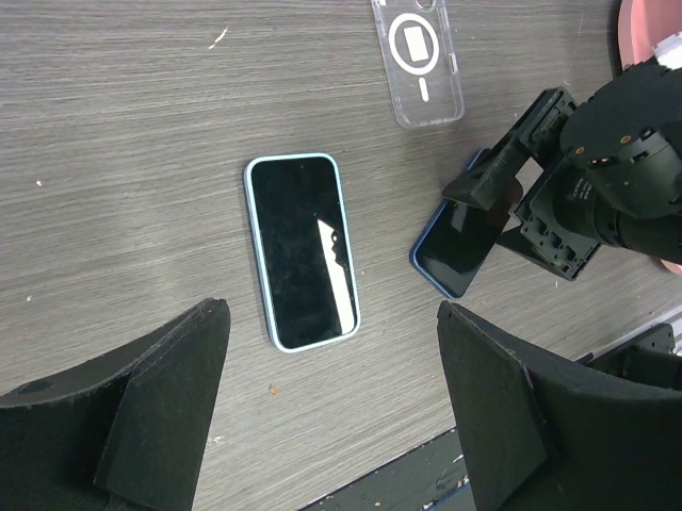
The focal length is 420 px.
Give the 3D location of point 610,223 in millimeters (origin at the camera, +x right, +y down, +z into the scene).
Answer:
(170, -22, 263)

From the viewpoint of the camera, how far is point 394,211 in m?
0.376

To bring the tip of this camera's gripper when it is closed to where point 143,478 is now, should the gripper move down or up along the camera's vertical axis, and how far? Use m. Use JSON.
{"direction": "down", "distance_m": 0.027}

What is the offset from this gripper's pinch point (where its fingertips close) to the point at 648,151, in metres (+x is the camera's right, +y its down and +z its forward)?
(0.144, -0.067, 0.041)

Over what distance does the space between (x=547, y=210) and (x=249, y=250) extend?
0.735 feet

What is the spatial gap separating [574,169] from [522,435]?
0.265 m

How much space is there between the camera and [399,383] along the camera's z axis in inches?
14.91

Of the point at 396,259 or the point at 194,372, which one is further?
the point at 396,259

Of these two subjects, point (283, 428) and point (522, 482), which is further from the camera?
point (283, 428)

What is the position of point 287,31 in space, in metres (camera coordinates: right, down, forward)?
(-0.044, -0.181, 0.332)

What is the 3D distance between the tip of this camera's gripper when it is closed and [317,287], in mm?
182

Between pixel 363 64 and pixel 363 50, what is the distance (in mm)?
12

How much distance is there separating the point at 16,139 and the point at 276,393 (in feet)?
0.802

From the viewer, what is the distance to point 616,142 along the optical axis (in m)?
0.196

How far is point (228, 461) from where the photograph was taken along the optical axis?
312mm

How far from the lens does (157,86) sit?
11.42 inches

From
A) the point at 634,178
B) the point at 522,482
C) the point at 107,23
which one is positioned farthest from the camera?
the point at 107,23

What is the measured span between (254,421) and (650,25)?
62.7 centimetres

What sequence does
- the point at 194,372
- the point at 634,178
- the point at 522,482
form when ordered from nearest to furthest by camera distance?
the point at 522,482 → the point at 194,372 → the point at 634,178

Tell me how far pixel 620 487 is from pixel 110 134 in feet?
1.033

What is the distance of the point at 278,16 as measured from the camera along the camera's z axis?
1.079ft

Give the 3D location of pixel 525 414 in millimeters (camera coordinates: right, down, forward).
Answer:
(36, 31, 81)

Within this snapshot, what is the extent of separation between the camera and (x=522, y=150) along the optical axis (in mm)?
315

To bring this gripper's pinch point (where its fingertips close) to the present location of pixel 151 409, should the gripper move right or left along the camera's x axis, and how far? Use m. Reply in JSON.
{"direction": "left", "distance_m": 0.037}

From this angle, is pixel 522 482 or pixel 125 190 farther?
pixel 125 190

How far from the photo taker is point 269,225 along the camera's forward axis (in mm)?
314

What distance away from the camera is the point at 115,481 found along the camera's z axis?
2.89 inches
